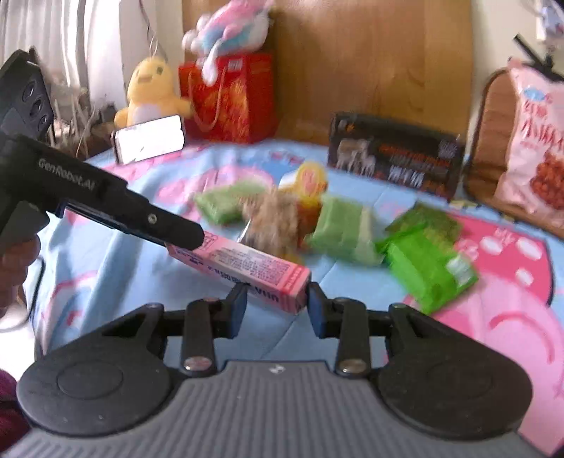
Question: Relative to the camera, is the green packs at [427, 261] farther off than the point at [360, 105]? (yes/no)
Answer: no

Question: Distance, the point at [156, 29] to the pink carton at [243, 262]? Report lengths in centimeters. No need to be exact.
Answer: about 89 centimeters

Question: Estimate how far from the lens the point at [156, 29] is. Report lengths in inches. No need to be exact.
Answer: about 24 inches

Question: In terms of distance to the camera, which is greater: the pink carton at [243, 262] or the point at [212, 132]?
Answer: the point at [212, 132]

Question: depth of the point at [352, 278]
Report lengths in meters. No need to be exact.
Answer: about 0.19 meters

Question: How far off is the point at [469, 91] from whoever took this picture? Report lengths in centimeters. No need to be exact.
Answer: about 31 centimeters

